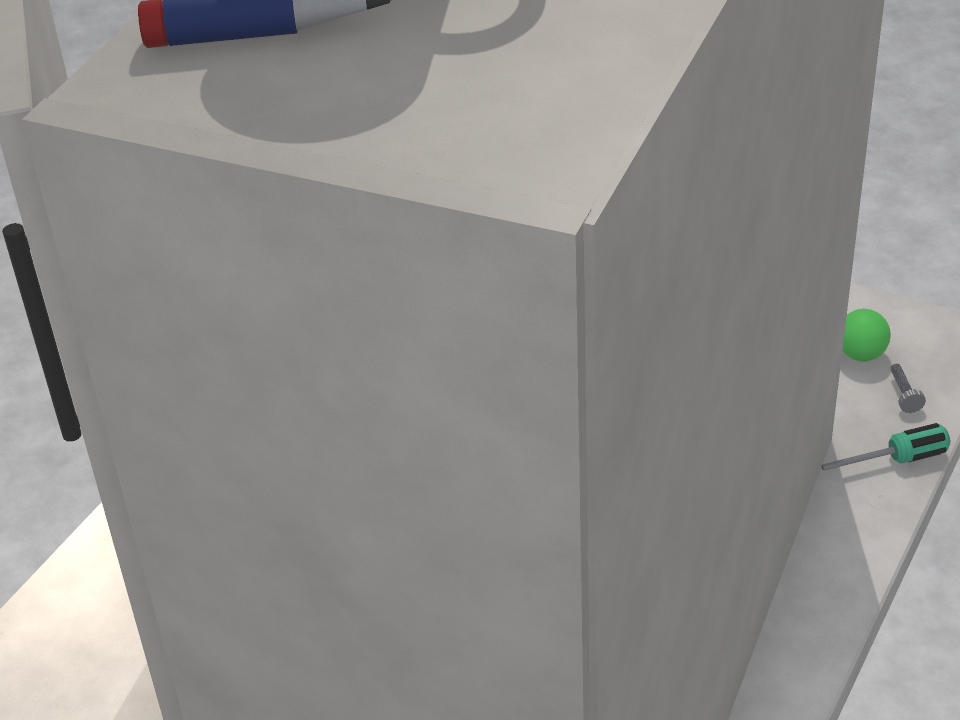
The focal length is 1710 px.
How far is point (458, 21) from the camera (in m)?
0.63
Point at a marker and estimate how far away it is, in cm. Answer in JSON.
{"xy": [236, 18], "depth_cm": 61.8}
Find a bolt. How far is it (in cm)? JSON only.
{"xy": [908, 395], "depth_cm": 124.4}
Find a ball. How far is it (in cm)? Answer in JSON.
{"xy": [865, 335], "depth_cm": 127.4}
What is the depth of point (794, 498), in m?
1.12
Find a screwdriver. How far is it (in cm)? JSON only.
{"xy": [906, 446], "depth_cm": 120.3}
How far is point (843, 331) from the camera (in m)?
1.16
